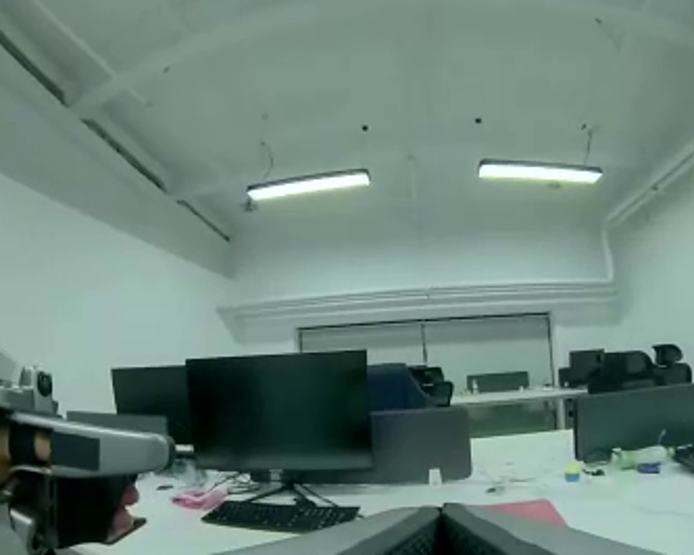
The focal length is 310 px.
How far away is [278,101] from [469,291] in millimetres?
2762

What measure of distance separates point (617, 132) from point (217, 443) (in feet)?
13.11

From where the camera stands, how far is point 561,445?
0.98 meters

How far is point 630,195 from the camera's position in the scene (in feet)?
8.47

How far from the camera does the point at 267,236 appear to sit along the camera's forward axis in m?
4.78

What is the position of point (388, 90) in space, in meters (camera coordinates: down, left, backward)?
(-1.642, -0.281, -2.673)

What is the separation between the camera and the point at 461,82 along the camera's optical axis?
2463mm

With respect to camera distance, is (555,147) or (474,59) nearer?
(474,59)

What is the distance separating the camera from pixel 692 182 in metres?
1.88

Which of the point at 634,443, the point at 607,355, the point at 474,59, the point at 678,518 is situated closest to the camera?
the point at 678,518

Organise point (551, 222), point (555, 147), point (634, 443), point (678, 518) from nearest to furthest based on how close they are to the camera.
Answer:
point (678, 518)
point (634, 443)
point (555, 147)
point (551, 222)

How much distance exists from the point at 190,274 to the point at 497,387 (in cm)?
398.8

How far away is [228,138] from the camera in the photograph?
10.802 feet

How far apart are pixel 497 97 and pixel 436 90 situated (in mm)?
541

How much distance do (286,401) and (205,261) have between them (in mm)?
3768

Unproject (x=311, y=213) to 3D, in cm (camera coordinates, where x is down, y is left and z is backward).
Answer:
(-89.1, 50.5, -463.8)

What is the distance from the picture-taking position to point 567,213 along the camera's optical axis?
12.182 feet

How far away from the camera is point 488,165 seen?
2.58 meters

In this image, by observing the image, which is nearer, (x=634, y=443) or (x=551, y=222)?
(x=634, y=443)

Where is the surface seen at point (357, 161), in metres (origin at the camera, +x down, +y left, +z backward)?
(-1.237, -0.077, -3.441)

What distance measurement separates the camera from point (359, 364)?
896 mm

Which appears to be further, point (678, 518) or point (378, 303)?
point (378, 303)

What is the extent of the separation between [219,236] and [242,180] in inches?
51.11
